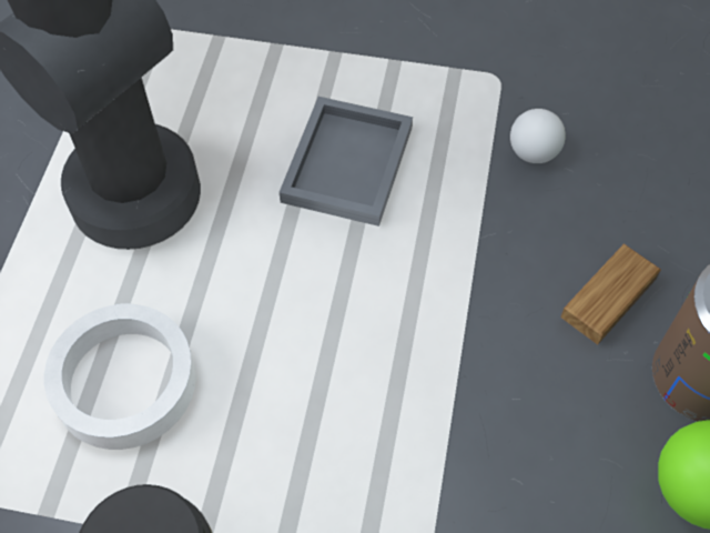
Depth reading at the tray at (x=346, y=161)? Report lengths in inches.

Roughly 30.3 inches.

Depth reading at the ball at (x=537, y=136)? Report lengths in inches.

Roughly 29.0 inches.

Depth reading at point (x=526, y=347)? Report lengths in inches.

Roughly 27.0 inches.

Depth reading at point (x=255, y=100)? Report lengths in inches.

Roughly 31.8 inches.

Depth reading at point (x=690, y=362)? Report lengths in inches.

Roughly 23.9 inches.

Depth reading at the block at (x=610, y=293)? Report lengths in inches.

Roughly 27.1 inches.

